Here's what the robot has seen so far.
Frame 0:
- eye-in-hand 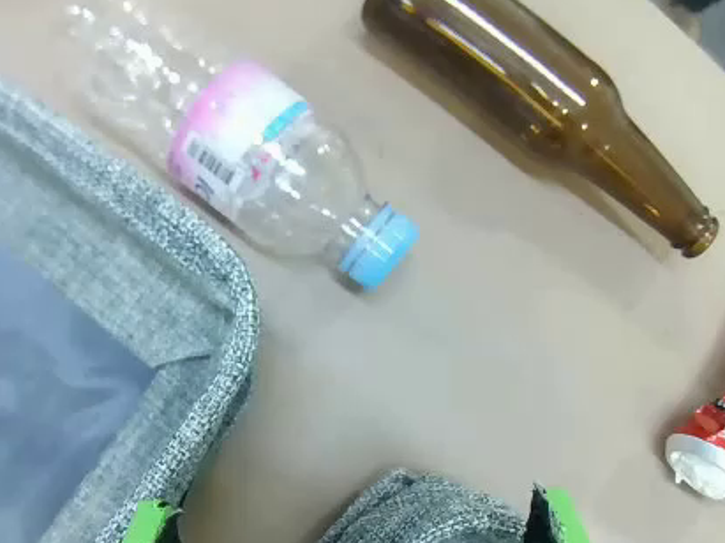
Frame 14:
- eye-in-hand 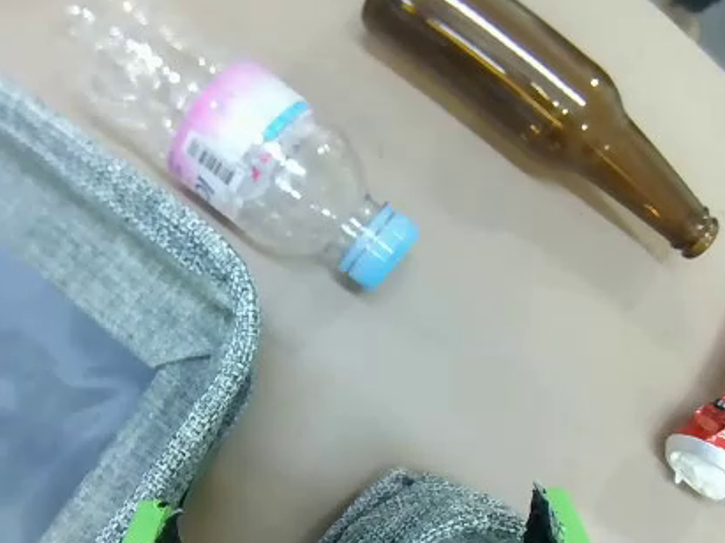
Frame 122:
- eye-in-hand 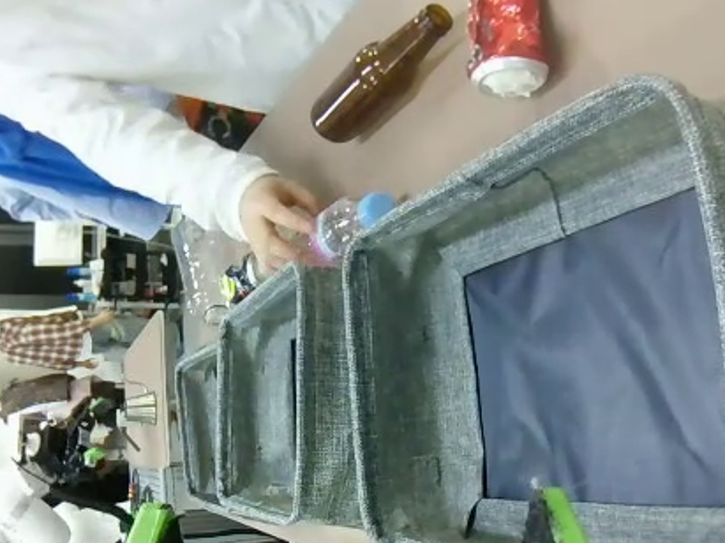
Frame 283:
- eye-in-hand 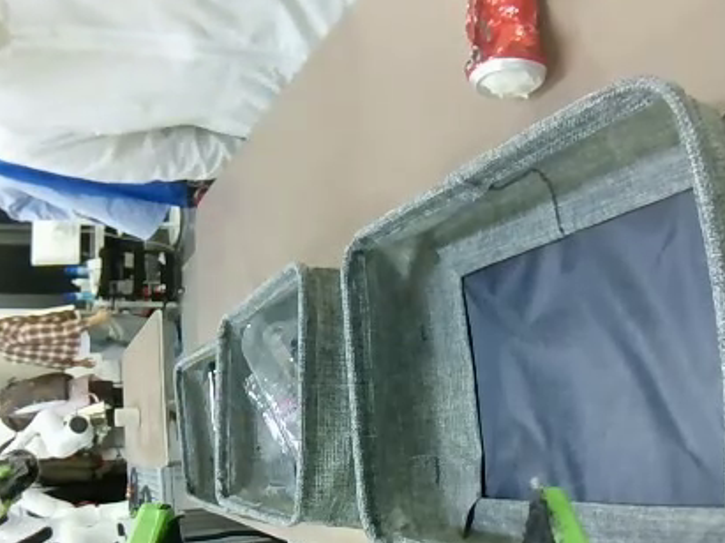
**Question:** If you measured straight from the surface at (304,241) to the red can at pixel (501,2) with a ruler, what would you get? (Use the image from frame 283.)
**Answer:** about 42.7cm

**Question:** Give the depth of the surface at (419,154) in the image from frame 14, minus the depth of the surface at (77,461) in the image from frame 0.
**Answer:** 6.8cm

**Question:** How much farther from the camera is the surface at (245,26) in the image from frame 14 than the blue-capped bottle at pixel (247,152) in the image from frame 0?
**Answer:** 6.9cm

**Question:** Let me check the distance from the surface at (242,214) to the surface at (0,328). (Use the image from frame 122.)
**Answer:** about 498.0cm

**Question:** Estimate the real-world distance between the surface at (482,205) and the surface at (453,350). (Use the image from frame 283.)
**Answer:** about 12.2cm

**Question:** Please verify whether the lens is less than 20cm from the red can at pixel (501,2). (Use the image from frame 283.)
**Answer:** no

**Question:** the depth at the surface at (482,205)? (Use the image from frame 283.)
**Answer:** about 38.8cm

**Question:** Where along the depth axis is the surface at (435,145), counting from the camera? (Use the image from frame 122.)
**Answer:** about 52.4cm

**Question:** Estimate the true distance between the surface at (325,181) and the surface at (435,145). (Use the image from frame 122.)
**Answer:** about 22.0cm

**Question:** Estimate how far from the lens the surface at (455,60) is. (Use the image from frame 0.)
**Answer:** about 27.3cm

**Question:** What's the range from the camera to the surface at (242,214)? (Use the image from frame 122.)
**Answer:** about 67.7cm

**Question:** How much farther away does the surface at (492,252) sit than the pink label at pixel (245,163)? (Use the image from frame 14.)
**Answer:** about 5.8cm

